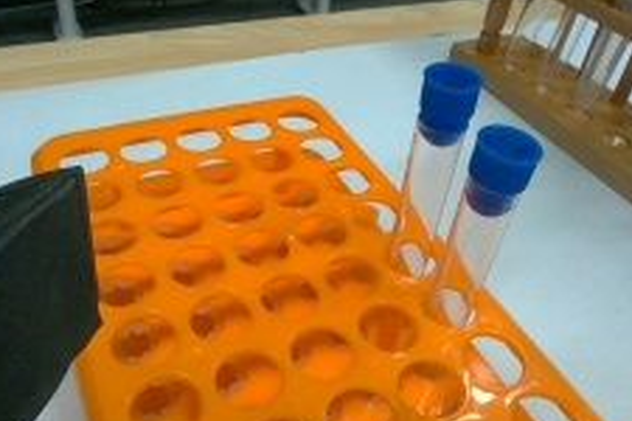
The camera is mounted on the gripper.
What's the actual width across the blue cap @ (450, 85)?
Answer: 0.5 inches.
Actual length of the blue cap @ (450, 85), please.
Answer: 0.9 inches.
